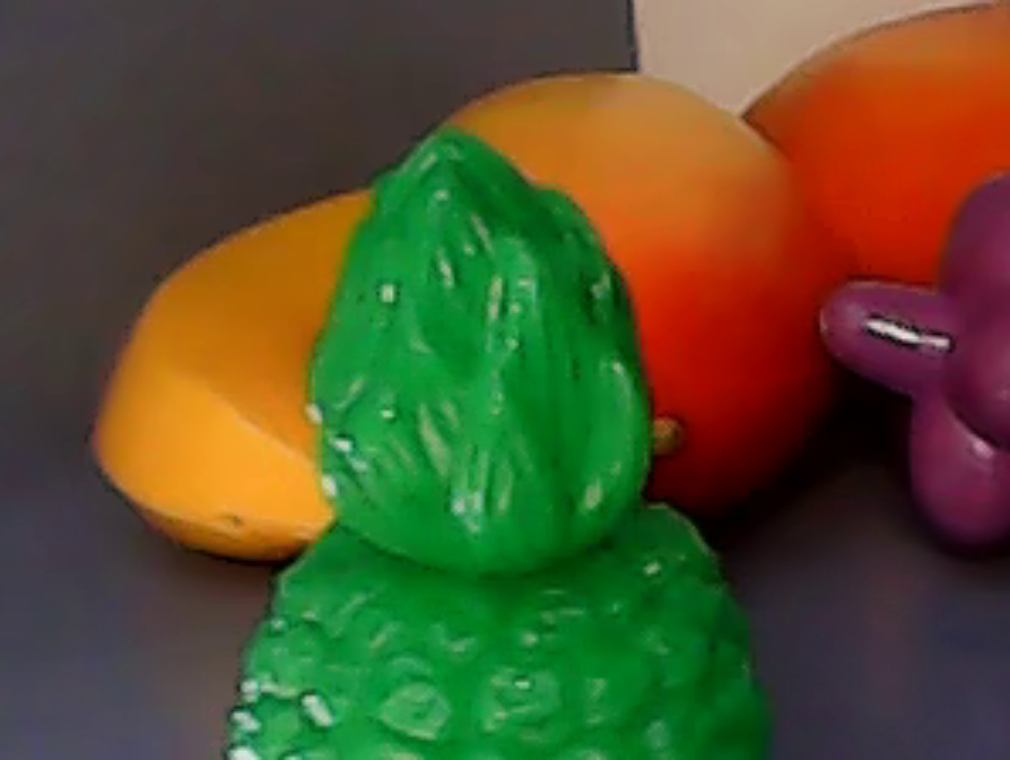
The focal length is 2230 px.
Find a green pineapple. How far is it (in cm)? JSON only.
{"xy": [499, 724], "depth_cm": 15.2}
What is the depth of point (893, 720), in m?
0.23
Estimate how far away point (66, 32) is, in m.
0.34
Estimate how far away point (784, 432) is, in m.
0.28
